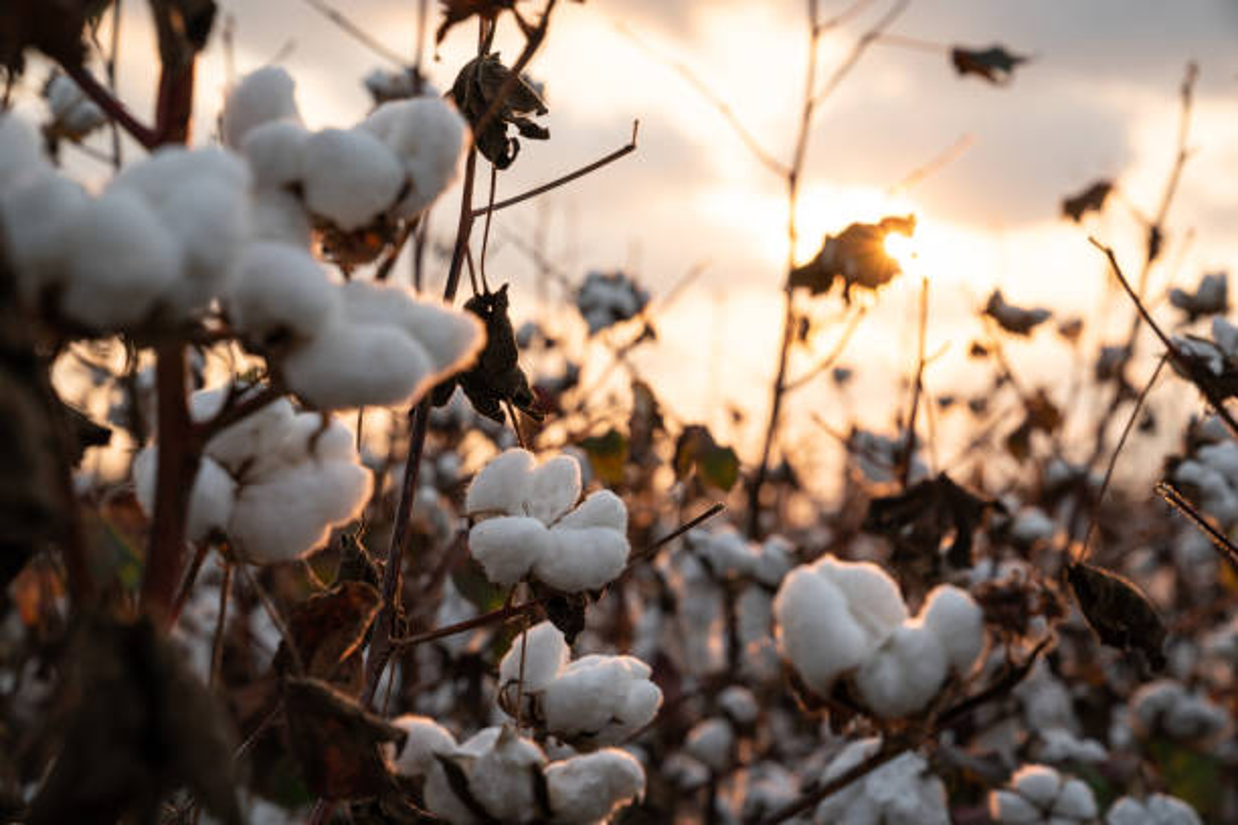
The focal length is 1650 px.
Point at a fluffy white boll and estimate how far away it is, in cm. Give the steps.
Position in the image: (348, 176)
Opposite edges: (306, 142), (389, 207)
Apparent size = √((389 - 306)² + (207 - 142)²) = 105 px
Physical size ≈ 3.7 cm
Distance from the camera = focal length · physical size / apparent size = 1650 · 3.7 / 105 = 58.1 cm
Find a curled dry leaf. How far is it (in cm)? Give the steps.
Position in the image: (494, 364)
Opposite edges: (490, 292), (500, 423)
Apparent size = √((500 - 490)² + (423 - 292)²) = 131 px
Physical size ≈ 6.5 cm
Distance from the camera = focal length · physical size / apparent size = 1650 · 6.5 / 131 = 81.9 cm
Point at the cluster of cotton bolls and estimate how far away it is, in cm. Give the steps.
Position in the image: (268, 480)
Opposite edges: (134, 476), (371, 484)
Apparent size = √((371 - 134)² + (484 - 476)²) = 237 px
Physical size ≈ 9.1 cm
Distance from the camera = focal length · physical size / apparent size = 1650 · 9.1 / 237 = 63.4 cm
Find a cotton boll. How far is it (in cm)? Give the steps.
Position in the image: (357, 369)
Opposite edges: (282, 369), (429, 367)
Apparent size = √((429 - 282)² + (369 - 367)²) = 147 px
Physical size ≈ 5.0 cm
Distance from the camera = focal length · physical size / apparent size = 1650 · 5.0 / 147 = 56.1 cm
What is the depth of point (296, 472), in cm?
64.5
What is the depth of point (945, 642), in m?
0.65
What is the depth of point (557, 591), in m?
0.75
